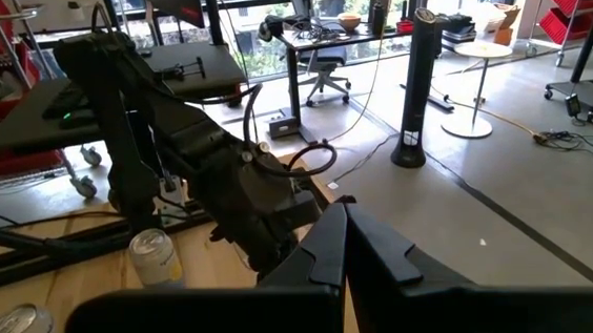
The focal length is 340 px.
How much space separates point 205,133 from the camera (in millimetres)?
407

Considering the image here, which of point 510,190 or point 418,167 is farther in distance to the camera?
point 418,167

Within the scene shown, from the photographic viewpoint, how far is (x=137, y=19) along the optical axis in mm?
3151

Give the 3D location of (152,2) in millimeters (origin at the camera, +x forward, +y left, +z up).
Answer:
(1224, 508, 583)

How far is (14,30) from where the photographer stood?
2076 millimetres

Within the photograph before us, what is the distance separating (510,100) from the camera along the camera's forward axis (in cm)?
313.6

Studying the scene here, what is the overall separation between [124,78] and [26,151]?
0.857m

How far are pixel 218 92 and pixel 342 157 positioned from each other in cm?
156.4

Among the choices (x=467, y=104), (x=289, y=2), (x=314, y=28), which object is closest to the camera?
(x=314, y=28)

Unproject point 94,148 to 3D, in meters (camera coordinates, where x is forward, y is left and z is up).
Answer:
(2.719, 1.562, 0.140)

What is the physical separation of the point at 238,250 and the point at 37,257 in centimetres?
39.7

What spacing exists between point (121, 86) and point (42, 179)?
7.520 feet

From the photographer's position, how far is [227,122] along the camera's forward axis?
309.3 cm

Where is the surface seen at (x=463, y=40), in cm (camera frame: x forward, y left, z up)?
(303.4, -154.4, 116.8)

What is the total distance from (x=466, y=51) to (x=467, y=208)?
125.3cm

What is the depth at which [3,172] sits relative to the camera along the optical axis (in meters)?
2.107

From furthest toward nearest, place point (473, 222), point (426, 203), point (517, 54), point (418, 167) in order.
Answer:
1. point (517, 54)
2. point (418, 167)
3. point (426, 203)
4. point (473, 222)

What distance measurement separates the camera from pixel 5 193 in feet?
7.155

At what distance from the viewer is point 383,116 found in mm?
3073

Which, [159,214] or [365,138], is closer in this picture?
[159,214]

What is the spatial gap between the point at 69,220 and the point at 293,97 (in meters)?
2.209

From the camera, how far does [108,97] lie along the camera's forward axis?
53.5cm

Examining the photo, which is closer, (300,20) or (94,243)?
(94,243)
